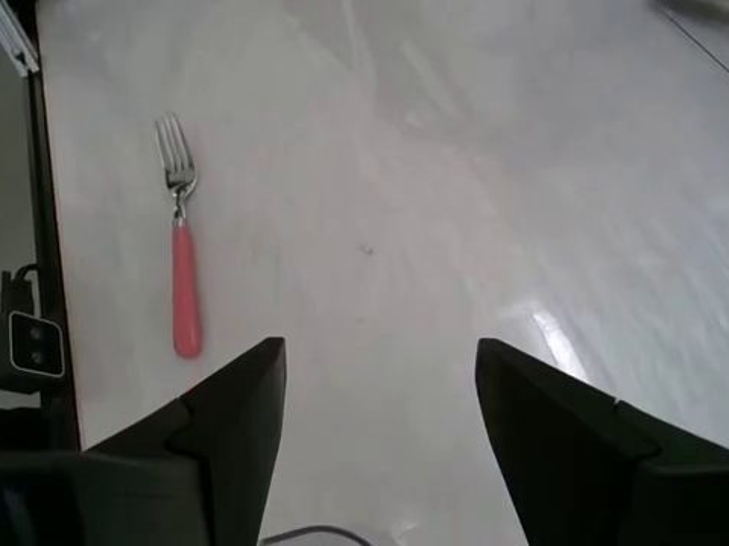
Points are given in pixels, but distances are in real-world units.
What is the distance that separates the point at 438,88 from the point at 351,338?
206 millimetres

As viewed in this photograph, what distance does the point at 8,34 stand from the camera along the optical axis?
0.468 meters

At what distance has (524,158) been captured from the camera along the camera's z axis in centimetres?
34.8

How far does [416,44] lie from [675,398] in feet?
1.025

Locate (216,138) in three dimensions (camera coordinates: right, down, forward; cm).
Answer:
(-12.4, -11.2, 40.5)

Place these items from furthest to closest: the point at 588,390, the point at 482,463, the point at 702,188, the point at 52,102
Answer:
1. the point at 52,102
2. the point at 702,188
3. the point at 482,463
4. the point at 588,390

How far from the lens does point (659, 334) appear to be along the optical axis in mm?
292

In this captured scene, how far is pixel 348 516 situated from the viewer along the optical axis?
28.4 centimetres

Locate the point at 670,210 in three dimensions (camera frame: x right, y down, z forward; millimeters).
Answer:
(192, -40, 318)

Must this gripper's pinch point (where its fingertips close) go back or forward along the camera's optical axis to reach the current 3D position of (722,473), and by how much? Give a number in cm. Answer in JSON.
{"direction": "back", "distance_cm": 6.0}

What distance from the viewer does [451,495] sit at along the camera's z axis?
279 mm

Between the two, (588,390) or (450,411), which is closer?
(588,390)

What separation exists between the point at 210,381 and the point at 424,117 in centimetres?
33.2

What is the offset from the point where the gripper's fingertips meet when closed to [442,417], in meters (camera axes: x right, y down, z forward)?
(0.042, 0.067, 0.186)

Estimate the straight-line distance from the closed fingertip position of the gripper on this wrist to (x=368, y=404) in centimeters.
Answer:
20.6

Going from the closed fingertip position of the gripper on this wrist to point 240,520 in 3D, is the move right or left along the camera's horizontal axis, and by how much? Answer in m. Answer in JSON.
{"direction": "left", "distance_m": 0.024}

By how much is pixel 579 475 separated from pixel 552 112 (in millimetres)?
337

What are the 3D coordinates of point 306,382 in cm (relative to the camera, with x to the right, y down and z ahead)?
(-3.8, 7.1, 31.6)

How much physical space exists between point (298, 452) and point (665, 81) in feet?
1.160

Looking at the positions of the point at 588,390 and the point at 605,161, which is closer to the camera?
the point at 588,390

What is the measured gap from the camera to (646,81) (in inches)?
13.94

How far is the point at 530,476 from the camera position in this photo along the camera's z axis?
0.083 m

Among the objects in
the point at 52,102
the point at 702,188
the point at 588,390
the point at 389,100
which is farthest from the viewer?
the point at 52,102

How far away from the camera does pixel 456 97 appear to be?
377 mm

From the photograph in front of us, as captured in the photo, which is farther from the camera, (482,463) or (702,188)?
(702,188)

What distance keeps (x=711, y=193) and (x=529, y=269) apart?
4.79 inches

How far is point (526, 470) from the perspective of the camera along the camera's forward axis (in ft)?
0.279
